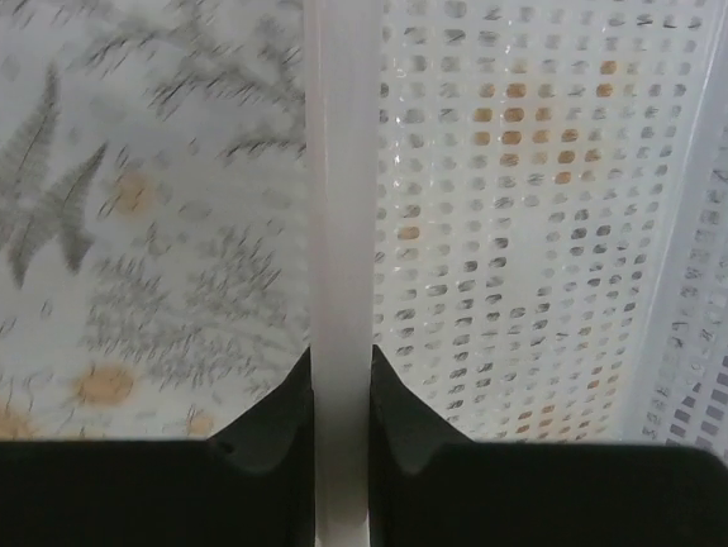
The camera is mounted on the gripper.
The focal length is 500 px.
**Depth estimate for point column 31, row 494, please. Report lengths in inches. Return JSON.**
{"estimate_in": 1.2}

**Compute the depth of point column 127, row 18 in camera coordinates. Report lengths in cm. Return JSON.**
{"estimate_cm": 16.2}

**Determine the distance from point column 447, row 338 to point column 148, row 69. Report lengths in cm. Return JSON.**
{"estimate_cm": 17.4}

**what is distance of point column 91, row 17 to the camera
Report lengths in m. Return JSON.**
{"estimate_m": 0.158}

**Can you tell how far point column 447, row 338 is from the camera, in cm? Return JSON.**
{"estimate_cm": 24.9}

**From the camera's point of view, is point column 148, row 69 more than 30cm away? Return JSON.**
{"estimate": false}

